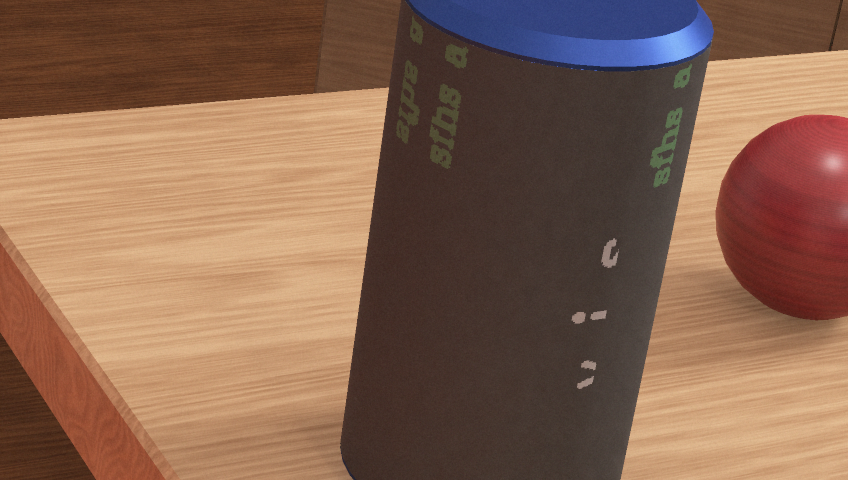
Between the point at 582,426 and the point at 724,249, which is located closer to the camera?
the point at 582,426

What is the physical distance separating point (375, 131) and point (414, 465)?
0.221 meters

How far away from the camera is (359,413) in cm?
47.5

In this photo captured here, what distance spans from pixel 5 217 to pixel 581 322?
203mm

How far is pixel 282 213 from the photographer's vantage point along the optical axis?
1.992 ft

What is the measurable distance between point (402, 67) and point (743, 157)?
16.6 centimetres

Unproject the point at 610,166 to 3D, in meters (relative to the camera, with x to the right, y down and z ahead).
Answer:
(0.038, -0.015, 0.429)

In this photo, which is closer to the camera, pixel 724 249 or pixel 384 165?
pixel 384 165

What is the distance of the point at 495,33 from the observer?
0.420 meters

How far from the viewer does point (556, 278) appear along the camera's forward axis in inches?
17.26

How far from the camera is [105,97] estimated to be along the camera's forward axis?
9.176 feet

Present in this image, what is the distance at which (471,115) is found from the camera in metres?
0.426

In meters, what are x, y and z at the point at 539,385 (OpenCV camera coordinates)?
(0.025, 0.031, 0.450)

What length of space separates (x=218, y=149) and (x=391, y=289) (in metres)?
0.197

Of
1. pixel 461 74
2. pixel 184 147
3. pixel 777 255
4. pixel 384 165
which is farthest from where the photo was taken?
pixel 184 147

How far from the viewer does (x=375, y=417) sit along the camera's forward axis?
0.469 m

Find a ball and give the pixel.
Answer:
[790, 217]

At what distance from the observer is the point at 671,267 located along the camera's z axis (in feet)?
2.001
